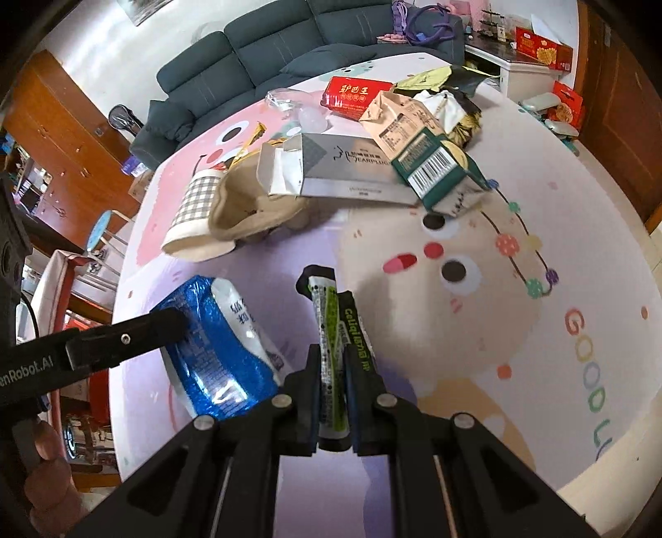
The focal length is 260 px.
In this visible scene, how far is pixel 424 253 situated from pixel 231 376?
0.484 ft

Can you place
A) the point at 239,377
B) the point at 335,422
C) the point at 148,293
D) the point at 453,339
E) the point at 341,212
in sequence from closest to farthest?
the point at 335,422 → the point at 239,377 → the point at 453,339 → the point at 341,212 → the point at 148,293

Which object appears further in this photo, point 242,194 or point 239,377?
point 242,194

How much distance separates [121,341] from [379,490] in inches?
6.49

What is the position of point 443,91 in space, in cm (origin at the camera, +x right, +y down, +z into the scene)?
(10.5, -18.2, 16.9)

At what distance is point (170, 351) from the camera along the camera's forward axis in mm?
114

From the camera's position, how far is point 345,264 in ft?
0.615

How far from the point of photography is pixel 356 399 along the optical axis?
3.10 inches

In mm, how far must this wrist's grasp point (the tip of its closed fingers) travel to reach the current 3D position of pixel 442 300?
81

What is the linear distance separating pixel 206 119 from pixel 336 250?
169.0cm

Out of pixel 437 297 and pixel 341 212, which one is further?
pixel 341 212

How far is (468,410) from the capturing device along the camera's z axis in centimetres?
12.3

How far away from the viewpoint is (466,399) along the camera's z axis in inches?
4.95

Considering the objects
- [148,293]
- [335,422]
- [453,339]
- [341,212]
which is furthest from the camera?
[148,293]

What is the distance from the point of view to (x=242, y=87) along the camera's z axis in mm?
1263

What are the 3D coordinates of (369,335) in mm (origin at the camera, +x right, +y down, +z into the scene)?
(24, 33, 161)

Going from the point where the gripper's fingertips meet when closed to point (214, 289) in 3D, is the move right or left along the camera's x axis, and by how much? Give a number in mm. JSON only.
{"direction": "left", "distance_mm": 66}

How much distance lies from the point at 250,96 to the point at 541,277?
172.6cm

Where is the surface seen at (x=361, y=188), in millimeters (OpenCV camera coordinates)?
(20, -65, 162)

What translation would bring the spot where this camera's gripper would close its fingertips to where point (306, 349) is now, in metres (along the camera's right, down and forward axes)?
(-0.019, 0.008, 0.041)

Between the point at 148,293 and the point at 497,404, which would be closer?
the point at 497,404

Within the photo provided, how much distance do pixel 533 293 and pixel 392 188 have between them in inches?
4.90

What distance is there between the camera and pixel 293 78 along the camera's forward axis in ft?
3.421

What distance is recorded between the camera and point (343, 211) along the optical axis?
209mm

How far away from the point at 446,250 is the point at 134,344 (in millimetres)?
199

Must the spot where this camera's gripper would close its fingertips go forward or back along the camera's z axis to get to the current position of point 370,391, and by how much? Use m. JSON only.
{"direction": "back", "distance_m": 0.047}

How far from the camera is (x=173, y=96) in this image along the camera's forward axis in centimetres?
114.2
